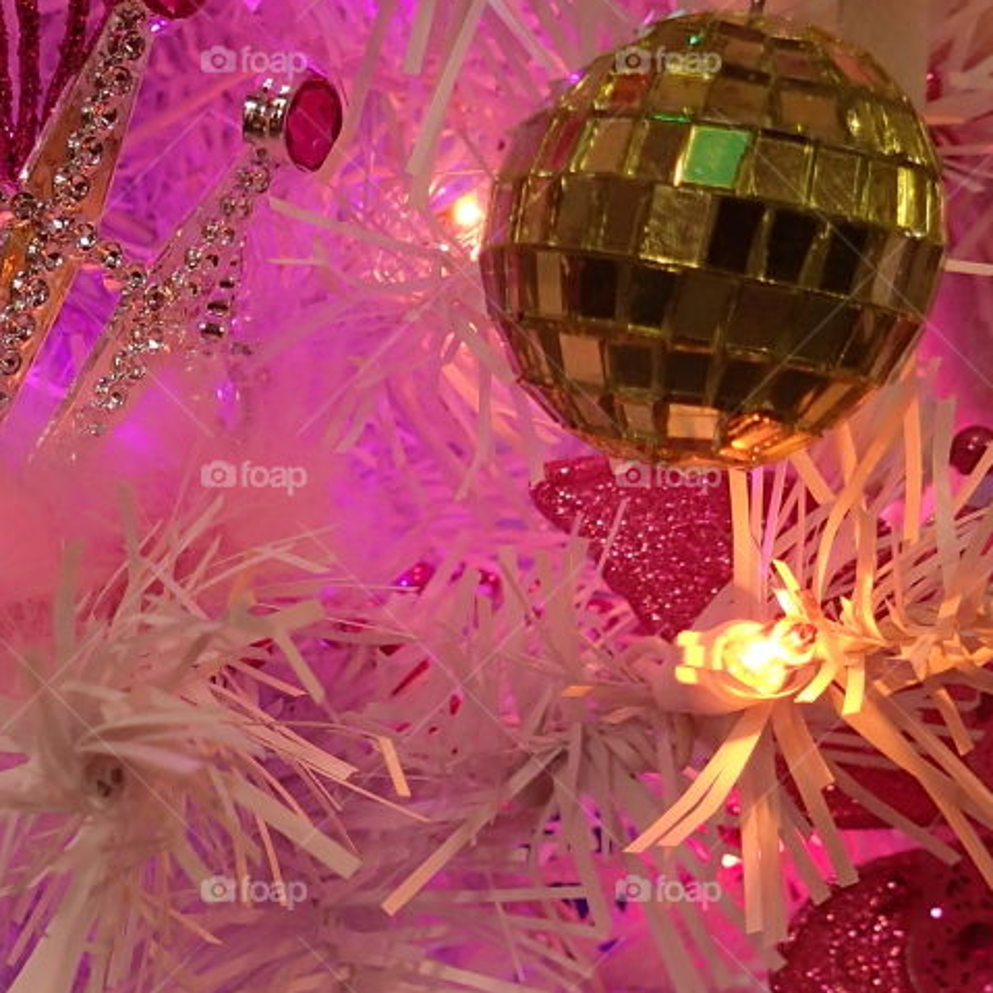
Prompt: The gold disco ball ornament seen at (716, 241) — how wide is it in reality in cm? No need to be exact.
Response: 5 centimetres

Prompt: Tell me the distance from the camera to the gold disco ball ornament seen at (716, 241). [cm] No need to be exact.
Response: 24 centimetres

